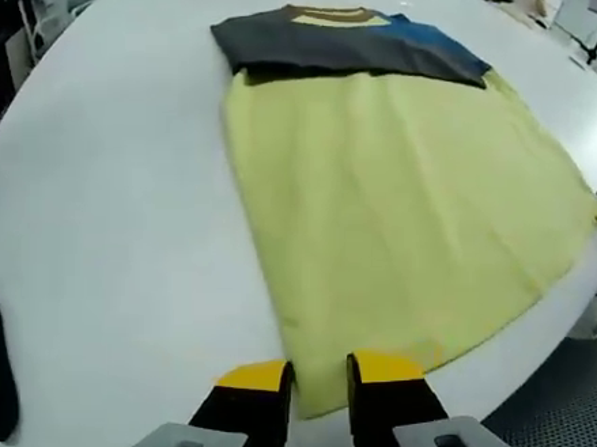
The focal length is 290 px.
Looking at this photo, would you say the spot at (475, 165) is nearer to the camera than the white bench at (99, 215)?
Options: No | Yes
No
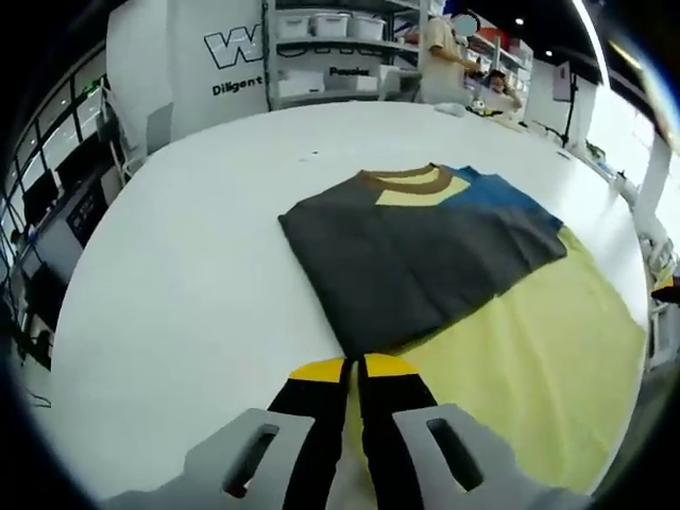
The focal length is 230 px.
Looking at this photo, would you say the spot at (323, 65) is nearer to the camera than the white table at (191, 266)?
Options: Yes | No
No
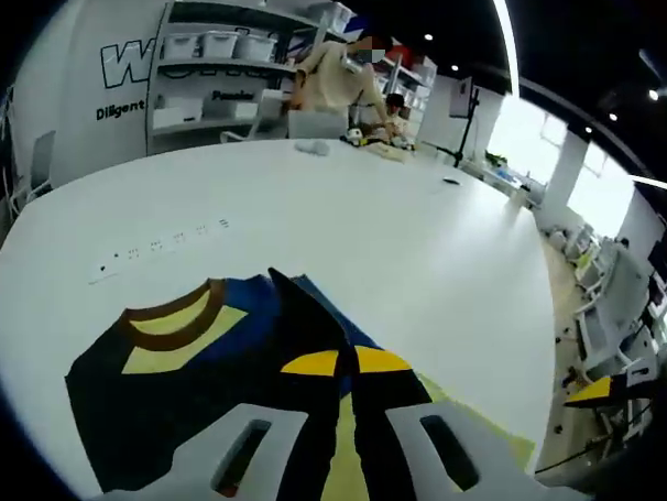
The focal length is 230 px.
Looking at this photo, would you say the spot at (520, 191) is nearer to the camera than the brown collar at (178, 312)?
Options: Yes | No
No
